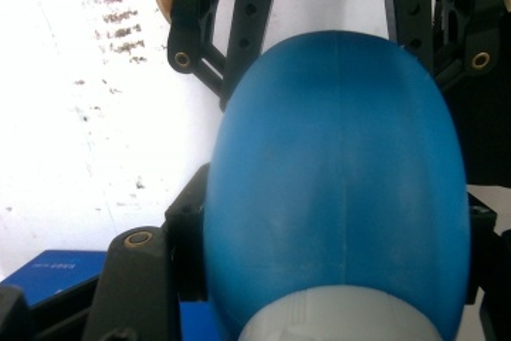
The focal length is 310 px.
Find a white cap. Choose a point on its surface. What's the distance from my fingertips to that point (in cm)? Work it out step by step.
Where the fingertips would meet: pixel (313, 188), depth ≈ 11.2 cm
White cap: pixel (339, 320), depth ≈ 5.3 cm
Ahead = object depth - fingertip depth = 5.3 - 11.2 = -5.9 cm
Right of the fingertips ≈ -0.1 cm
Down from the fingertips ≈ 1.9 cm
Total distance = √(ahead² + right² + down²) = √((-5.9)² + (-0.1)² + 1.9²) = 6.2 cm
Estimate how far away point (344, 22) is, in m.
0.227
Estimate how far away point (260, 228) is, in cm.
6.5
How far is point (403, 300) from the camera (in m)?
0.063
